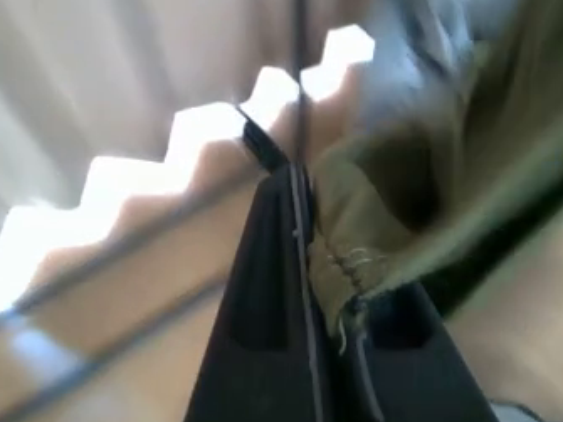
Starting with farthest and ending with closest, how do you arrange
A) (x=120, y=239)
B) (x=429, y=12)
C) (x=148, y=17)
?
(x=120, y=239), (x=148, y=17), (x=429, y=12)

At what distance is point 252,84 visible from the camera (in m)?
1.041

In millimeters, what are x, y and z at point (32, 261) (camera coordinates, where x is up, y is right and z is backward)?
(-87, -433, -942)

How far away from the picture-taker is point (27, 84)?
2.467 ft

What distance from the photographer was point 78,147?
904 mm

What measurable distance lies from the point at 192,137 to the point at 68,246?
30.4cm

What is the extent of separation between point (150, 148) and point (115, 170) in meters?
0.080

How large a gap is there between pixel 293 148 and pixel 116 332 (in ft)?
1.474

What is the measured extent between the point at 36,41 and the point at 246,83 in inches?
15.82

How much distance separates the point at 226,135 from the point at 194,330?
1.263 feet

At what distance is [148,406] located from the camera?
0.828 metres

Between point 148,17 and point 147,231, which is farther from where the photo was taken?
point 147,231

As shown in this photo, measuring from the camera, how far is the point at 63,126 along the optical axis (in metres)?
0.850

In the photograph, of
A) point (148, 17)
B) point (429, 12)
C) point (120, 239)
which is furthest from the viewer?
point (120, 239)

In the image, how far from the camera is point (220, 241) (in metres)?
0.958

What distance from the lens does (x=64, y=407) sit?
83.0 cm

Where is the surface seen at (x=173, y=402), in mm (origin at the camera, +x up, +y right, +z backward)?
(-291, -164, -833)

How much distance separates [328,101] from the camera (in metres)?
1.098

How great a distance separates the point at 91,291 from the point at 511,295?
2.262ft

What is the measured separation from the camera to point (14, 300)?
910 mm

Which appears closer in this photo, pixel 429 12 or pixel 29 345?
pixel 429 12

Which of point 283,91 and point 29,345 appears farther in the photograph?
point 283,91

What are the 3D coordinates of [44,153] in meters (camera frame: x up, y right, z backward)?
(0.089, -0.365, -0.833)
